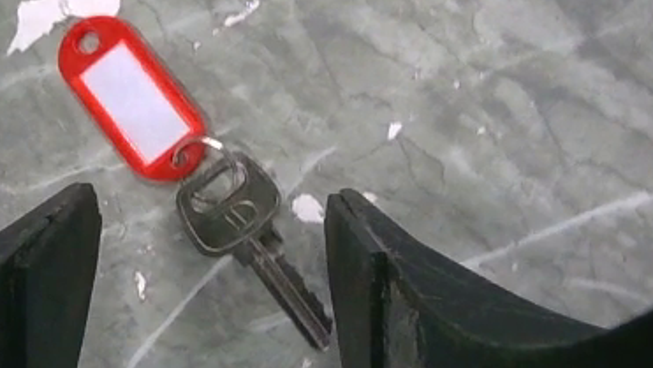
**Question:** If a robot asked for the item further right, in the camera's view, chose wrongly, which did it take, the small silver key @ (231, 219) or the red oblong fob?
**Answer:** the red oblong fob

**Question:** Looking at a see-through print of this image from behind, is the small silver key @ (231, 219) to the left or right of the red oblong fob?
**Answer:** left

